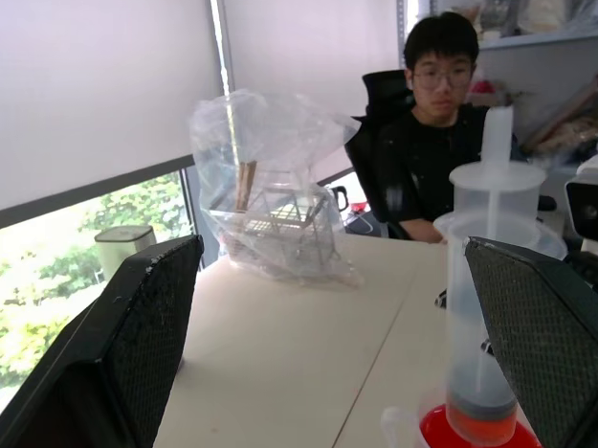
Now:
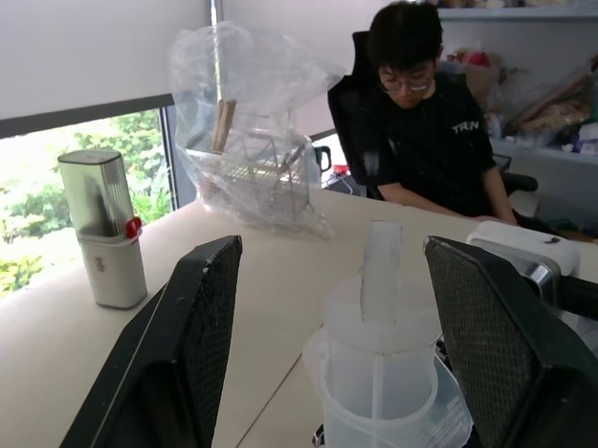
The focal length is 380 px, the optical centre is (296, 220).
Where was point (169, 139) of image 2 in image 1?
[190, 196]
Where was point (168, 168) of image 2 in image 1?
[191, 224]
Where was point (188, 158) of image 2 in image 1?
[212, 219]
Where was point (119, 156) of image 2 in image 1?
[150, 229]
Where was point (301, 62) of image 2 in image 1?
[315, 118]
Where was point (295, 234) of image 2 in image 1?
[324, 284]
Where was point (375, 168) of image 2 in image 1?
[398, 204]
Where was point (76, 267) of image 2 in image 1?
hidden
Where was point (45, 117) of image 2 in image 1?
[74, 190]
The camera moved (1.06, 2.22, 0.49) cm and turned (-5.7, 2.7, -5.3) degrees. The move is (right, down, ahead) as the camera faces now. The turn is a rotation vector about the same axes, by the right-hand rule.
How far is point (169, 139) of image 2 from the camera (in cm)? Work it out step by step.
Same point in image 1: (190, 196)
Lens distortion: small
With the camera's turn undone = (190, 196) rotated by (5.7, -2.7, 5.3) degrees = (173, 146)
Shift in y = 146 - 139 = 7 px, too small to triangulate
Depth ≈ 106.2 cm
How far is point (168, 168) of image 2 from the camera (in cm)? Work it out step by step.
Same point in image 1: (191, 224)
Lens distortion: small
With the camera's turn undone = (191, 224) rotated by (5.7, -2.7, 5.3) degrees = (173, 175)
Shift in y = 175 - 168 = 7 px, too small to triangulate
Depth ≈ 109.4 cm
